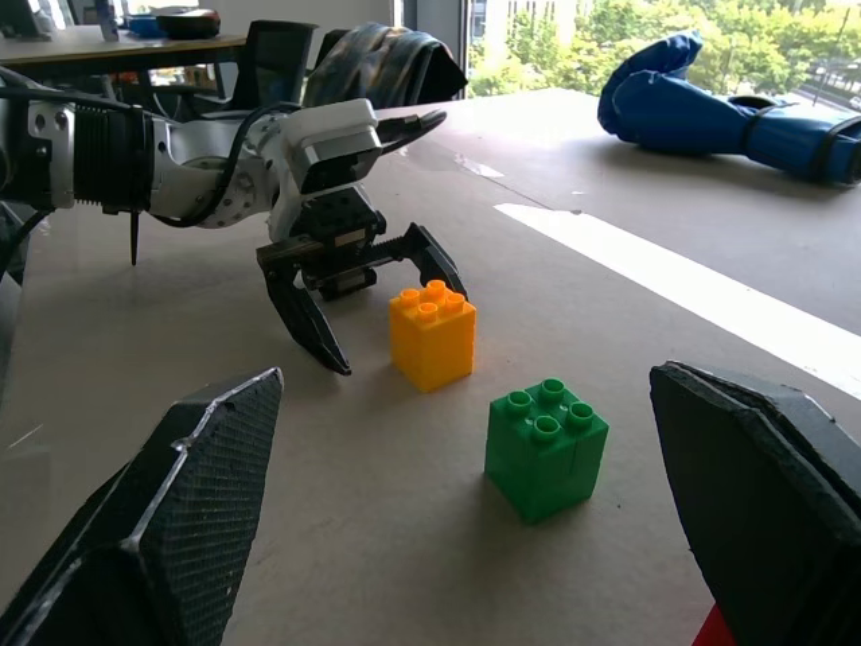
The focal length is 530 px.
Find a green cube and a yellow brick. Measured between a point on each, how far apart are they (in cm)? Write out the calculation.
Green cube: at (545, 434), depth ≈ 18.1 cm
Yellow brick: at (432, 319), depth ≈ 24.8 cm
Gap across the image ≈ 5.4 cm
Depth gap = 24.8 − 18.1 = 6.7 cm
Distance = √(gap across the image² + depth gap²) = √(5.4² + 6.7²) = 8.6 cm
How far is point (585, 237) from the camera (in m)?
0.41
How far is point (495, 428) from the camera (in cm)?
20.3
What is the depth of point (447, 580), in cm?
18.4
